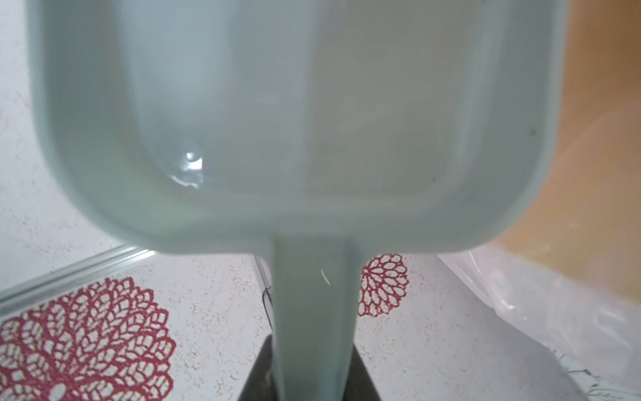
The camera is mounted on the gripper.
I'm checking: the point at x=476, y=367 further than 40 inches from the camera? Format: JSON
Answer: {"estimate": false}
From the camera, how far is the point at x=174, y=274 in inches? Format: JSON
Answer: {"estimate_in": 21.7}
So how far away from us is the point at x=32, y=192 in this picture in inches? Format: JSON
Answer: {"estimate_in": 15.4}
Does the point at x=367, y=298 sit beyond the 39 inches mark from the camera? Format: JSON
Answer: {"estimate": false}
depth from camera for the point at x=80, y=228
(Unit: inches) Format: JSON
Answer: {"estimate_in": 18.7}
